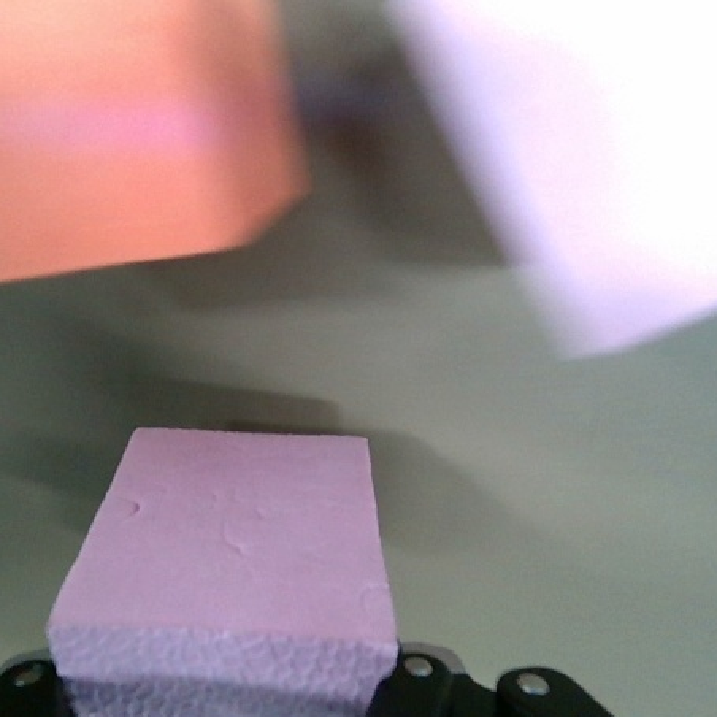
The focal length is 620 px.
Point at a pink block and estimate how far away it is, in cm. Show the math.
Location: (222, 619)
Edges: (59, 595), (389, 592)
Size in pixels = √((389 - 59)² + (595 - 592)²) = 330 px
Actual size ≈ 6.2 cm
Depth = focal length × actual size / size in pixels = 620 × 6.2 / 330 = 11.6 cm
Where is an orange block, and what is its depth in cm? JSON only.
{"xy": [67, 135], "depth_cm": 10.0}
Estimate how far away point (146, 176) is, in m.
0.10
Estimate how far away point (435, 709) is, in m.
0.10
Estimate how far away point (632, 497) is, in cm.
17.0
